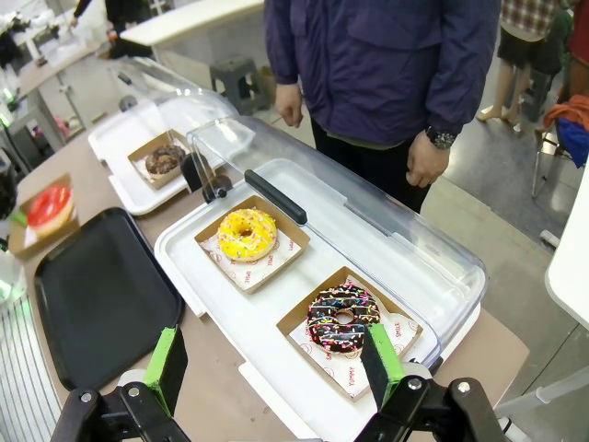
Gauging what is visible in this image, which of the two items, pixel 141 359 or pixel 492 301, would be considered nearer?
pixel 141 359

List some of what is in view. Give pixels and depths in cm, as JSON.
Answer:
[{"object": "tray", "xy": [102, 295], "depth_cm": 51.5}, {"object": "brown donut", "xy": [167, 159], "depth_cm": 67.6}, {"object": "red donut", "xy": [49, 205], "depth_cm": 42.7}]

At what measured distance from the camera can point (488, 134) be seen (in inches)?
77.66

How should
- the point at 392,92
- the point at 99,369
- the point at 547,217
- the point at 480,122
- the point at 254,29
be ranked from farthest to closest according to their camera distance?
the point at 254,29
the point at 480,122
the point at 547,217
the point at 392,92
the point at 99,369

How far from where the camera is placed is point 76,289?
52.8cm

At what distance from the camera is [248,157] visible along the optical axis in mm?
572

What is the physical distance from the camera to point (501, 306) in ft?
4.082

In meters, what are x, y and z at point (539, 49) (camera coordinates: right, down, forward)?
(1.625, -1.184, 1.544)

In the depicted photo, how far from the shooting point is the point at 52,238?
1.367ft

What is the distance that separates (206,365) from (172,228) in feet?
0.808

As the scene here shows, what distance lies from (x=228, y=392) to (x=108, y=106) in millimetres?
2878

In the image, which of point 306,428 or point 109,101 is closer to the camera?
point 306,428

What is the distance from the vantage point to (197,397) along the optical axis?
0.399m

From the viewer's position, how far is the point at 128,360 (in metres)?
0.430

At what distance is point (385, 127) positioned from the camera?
596 mm

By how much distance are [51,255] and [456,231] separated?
1621mm

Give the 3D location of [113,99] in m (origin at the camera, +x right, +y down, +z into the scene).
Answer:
(-1.586, -1.116, 2.465)

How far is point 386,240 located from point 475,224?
1.280 m
